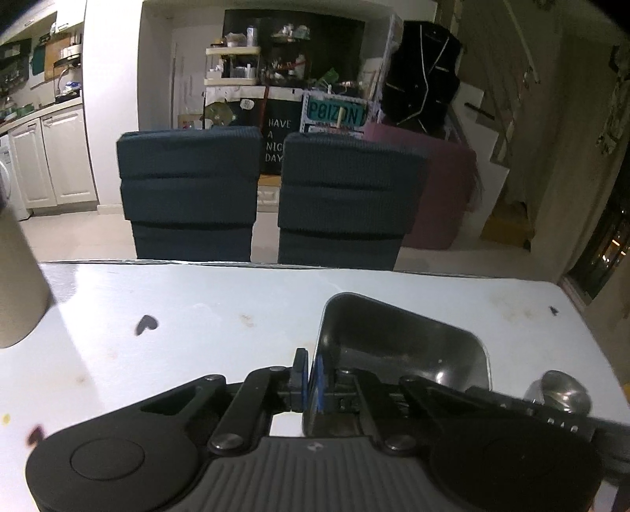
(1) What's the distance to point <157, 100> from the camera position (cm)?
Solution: about 152.7 cm
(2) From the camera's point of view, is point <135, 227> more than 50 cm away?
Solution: yes
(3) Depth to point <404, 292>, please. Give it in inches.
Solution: about 16.4 in
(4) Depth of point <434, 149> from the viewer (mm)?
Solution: about 1505 mm
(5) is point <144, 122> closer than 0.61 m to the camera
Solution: no
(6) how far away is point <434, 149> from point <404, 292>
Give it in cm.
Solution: about 148.5 cm
